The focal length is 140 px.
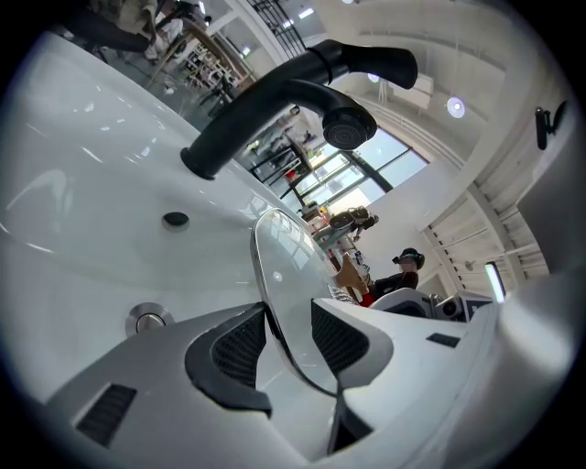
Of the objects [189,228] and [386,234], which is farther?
[386,234]

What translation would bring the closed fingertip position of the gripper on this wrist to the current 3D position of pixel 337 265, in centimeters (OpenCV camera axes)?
(36.1, 20.1, 89.2)

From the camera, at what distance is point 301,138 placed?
515.3 cm

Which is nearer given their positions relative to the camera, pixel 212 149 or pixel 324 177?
pixel 212 149

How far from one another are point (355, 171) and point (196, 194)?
5.059 metres

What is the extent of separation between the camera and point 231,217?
0.152 metres

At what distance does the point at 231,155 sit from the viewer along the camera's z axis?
11.9 cm

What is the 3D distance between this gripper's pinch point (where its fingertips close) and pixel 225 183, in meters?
0.150

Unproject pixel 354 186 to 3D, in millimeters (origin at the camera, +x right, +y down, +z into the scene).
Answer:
(2095, -1449, 4029)

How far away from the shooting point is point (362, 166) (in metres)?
4.046

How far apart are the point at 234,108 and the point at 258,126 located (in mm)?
27

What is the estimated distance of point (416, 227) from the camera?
2694mm

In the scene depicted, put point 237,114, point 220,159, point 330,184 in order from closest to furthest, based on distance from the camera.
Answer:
point 237,114 < point 220,159 < point 330,184

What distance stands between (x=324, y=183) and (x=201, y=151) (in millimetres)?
4940

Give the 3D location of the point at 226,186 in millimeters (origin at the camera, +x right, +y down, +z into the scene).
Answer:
(-77, -57, 158)

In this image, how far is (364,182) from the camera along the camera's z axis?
3915mm

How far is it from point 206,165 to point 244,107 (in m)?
0.063

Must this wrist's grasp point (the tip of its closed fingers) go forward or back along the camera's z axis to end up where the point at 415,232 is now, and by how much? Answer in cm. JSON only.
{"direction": "forward", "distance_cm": 257.5}

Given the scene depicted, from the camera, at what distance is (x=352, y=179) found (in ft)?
13.620

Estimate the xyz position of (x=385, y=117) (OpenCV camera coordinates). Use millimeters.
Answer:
(3515, -4186, 3559)

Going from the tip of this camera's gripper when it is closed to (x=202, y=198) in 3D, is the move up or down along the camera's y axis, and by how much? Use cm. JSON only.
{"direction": "up", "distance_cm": 8.6}

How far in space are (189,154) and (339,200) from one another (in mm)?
4504

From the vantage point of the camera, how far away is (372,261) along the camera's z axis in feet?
9.882

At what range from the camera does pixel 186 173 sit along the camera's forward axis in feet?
0.346

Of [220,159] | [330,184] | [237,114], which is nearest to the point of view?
[237,114]

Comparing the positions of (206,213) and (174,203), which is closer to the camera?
(174,203)

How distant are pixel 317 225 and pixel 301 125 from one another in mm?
5119
